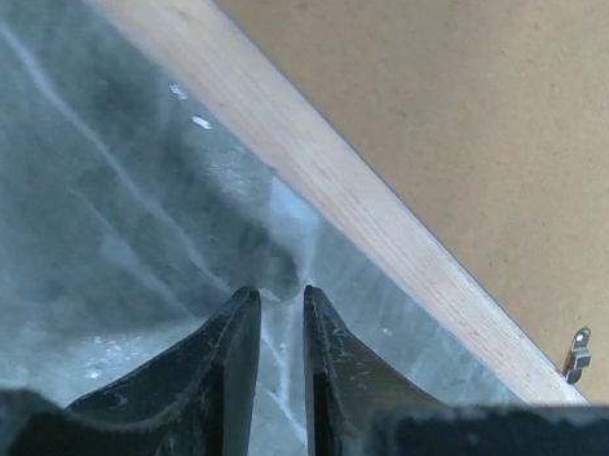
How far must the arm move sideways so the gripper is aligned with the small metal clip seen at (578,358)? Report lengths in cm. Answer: right 10.9 cm
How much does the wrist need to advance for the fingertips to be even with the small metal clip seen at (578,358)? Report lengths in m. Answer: 0.013 m
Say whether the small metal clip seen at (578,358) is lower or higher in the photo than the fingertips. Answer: lower
